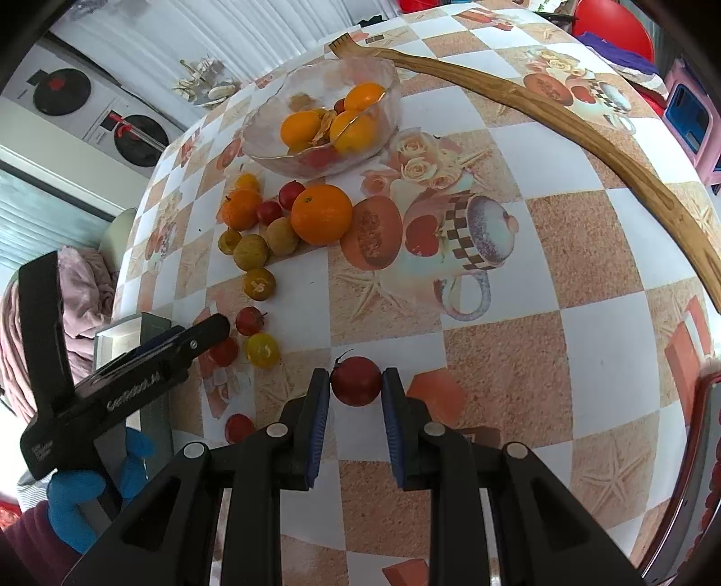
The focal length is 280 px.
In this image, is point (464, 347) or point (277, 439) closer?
point (277, 439)

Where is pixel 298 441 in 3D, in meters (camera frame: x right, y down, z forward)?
(-0.015, 0.037, 0.069)

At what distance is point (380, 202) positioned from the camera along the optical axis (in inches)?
6.68

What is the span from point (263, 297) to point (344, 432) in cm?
10.1

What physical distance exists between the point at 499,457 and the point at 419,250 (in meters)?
0.116

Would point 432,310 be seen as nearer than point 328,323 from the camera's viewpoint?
Yes

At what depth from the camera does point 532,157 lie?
0.131 m

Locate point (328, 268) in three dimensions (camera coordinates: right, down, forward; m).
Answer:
(-0.016, -0.025, 0.174)

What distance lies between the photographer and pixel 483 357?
0.407 feet

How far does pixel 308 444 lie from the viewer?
0.224 ft

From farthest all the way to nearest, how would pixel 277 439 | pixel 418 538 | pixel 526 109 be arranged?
pixel 526 109
pixel 418 538
pixel 277 439

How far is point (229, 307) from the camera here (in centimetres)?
20.7

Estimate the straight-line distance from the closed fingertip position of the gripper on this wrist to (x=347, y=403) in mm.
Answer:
11

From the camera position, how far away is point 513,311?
0.401 feet

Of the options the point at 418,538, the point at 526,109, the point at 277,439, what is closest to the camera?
the point at 277,439

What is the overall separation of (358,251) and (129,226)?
90.9 cm

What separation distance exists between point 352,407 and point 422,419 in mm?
73

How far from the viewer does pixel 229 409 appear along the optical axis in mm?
185

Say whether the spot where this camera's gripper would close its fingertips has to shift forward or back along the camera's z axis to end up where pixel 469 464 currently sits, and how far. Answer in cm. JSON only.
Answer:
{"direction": "back", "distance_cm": 7.3}

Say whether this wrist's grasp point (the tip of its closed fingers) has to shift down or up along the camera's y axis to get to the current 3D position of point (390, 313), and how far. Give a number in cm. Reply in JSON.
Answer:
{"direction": "up", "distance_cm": 3.3}

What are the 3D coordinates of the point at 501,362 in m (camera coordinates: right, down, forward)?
(0.072, 0.027, 0.120)

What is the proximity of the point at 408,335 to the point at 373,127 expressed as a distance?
0.412ft

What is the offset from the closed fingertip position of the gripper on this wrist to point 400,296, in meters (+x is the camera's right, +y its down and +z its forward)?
(0.025, -0.043, 0.020)

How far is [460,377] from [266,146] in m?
0.221

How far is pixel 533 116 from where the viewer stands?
0.430 feet

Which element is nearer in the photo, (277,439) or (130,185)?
(277,439)

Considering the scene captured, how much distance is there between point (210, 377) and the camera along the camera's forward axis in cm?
20.0
